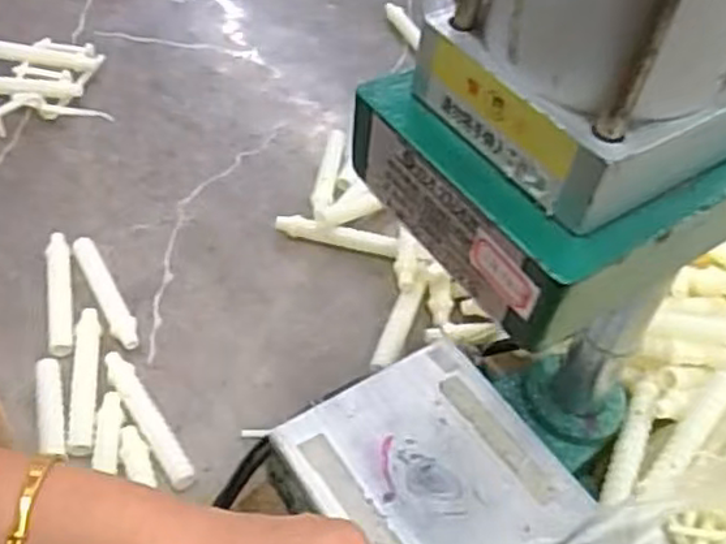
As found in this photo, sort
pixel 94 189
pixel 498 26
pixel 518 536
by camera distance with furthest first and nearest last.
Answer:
pixel 94 189 → pixel 518 536 → pixel 498 26

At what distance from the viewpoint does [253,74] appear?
0.719 m

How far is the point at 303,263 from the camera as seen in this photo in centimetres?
57.8

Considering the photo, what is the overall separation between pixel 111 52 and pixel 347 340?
1.226 feet

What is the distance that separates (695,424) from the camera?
1.529 feet

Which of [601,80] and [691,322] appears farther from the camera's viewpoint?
[691,322]

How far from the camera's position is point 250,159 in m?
0.647

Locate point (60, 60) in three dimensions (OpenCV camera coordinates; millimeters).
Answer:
(-257, -179, 666)

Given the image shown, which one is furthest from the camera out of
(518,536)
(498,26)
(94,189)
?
(94,189)

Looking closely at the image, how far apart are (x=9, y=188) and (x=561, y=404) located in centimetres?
41.1

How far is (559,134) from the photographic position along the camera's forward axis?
0.209 metres

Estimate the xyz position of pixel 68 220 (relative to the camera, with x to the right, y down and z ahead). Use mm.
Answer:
(-213, -37, 581)

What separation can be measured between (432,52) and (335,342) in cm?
31.8

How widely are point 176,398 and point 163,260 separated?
110 millimetres

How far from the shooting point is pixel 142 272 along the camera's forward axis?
0.553 m

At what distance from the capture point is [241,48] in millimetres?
743

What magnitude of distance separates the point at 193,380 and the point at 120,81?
31.4 centimetres

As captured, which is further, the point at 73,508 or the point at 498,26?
the point at 73,508

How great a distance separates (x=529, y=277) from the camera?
22.2 cm

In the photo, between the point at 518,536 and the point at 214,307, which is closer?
the point at 518,536

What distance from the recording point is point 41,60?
0.665 metres

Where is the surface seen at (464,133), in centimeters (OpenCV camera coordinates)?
(3.0, -4.1, 24.2)

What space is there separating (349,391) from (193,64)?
1.290 ft
